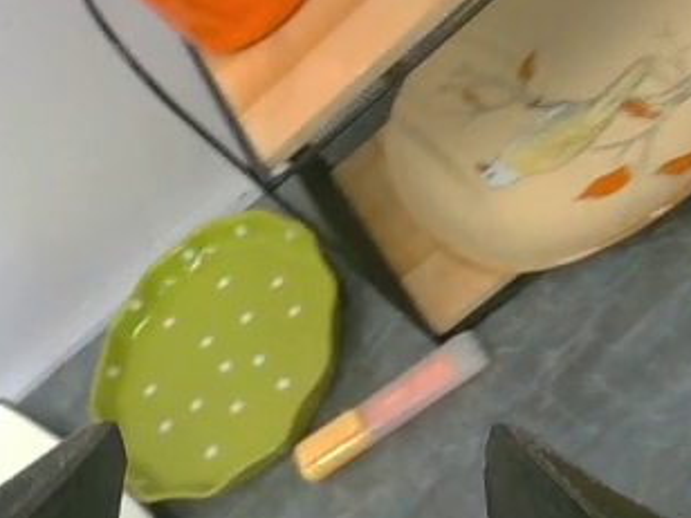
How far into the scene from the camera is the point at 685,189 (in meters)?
0.389

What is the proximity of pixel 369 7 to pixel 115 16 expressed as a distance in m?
0.223

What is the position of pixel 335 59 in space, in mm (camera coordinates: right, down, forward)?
(-4, -81, 364)

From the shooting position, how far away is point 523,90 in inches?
19.42

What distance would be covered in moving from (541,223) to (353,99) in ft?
0.438

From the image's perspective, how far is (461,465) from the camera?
431mm

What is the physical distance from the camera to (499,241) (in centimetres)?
44.3

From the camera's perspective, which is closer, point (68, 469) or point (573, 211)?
point (68, 469)

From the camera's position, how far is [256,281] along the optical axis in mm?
562

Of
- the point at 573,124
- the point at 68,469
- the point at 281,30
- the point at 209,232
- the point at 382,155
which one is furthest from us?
the point at 209,232

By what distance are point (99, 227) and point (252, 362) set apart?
171 millimetres

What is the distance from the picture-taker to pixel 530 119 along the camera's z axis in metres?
0.480

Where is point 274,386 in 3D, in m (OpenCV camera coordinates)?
(-0.042, 0.075, 0.510)

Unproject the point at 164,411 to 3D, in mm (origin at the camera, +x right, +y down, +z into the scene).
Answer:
(-115, 97, 551)

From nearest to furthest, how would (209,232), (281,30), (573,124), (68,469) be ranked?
(68,469)
(281,30)
(573,124)
(209,232)

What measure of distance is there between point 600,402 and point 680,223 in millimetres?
97

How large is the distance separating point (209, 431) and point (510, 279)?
20.2 cm

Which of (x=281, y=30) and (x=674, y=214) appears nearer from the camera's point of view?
(x=281, y=30)

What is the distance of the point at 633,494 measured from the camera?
1.243 ft

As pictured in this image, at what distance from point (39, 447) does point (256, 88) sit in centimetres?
33.2

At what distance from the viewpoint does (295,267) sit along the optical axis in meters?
0.542

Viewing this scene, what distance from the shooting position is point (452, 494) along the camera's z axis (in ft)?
1.398

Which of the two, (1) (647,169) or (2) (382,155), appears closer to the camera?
(1) (647,169)
